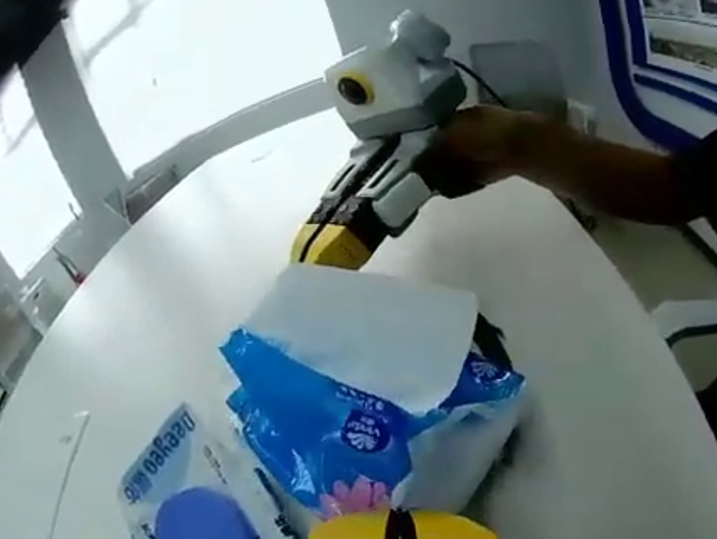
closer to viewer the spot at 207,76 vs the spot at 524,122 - The spot at 524,122.
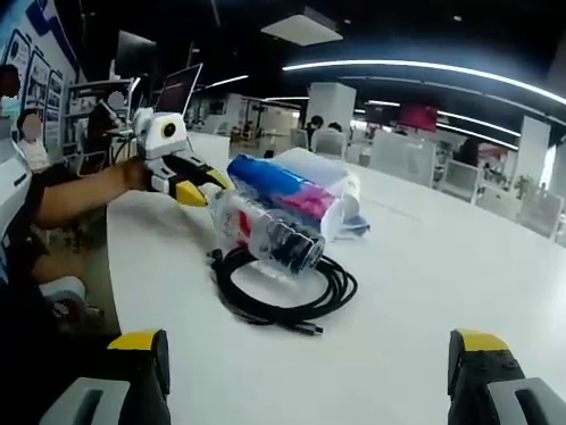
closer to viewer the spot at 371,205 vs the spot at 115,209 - The spot at 115,209.
